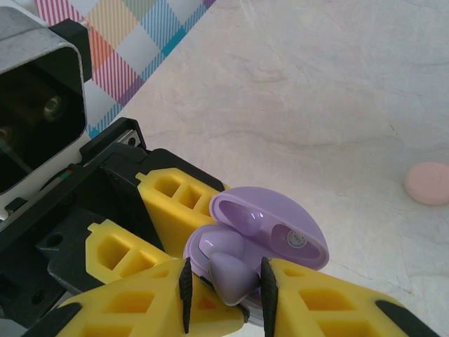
From the camera's view, is the claim 'the pink disc is not right of the earbud at x=234, y=280' mistaken?
yes

If the gripper needs to retreat from the pink disc, does it go right or left from the camera's viewpoint?
left

